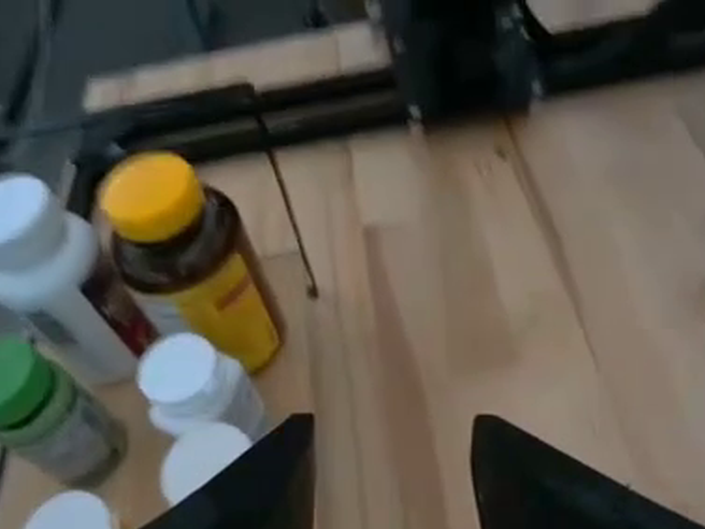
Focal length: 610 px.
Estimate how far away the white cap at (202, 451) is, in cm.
27.3
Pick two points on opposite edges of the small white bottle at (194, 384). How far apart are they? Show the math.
True span ≈ 5.9 cm
Edges: (137, 382), (252, 388)
Apparent span = √((252 - 137)² + (388 - 382)²) = 115 px
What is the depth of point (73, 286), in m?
0.33
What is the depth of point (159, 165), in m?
0.30
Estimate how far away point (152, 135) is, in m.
0.59
